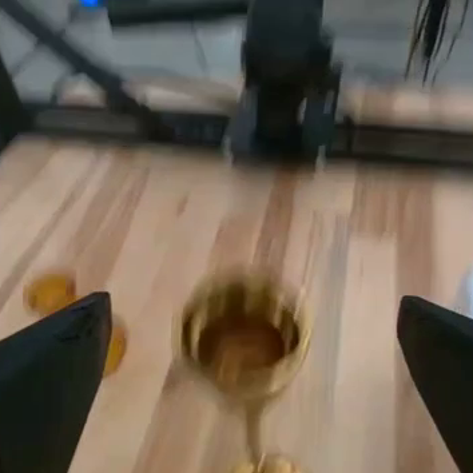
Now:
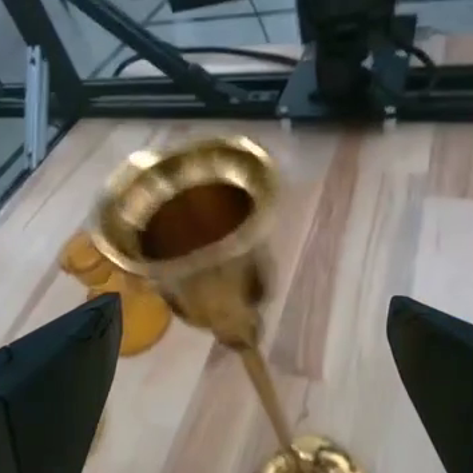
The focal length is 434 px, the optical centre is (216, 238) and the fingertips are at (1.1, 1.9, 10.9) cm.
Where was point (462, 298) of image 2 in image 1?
[381, 329]
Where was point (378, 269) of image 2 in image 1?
[312, 301]
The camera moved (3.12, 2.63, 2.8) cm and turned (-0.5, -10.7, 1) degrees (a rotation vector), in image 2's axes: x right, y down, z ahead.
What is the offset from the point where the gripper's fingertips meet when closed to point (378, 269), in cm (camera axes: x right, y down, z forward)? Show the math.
In image 1: (312, 301)
Lens distortion: small
Corrected for the turn = (312, 301) rotated by (0.5, 10.7, -1) degrees = (403, 298)
Parallax in y = 298 − 269 = 29 px
Pixels from centre = 298 − 238 = 60 px
Depth = (focal length × move down − pixels from centre × move ahead) ÷ parallax = (434 × 2.63 − 60 × 2.8) ÷ 29 = (1141.42 − 168) ÷ 29 = 973.42 ÷ 29 = 33.6 cm
Right of the camera = (x − centre x) × depth ÷ focal length = (378 − 216) × 33.6 ÷ 434 = 12.5 cm
Down from the camera = (y − centre y) × depth ÷ focal length = (269 − 238) × 33.6 ÷ 434 = 2.4 cm
Offset = (right, down, depth) − fingertips = (12.5, 2.4, 33.6) − (1.1, 1.9, 10.9) = (11.4, 0.5, 22.7) cm
Between the fingers? no
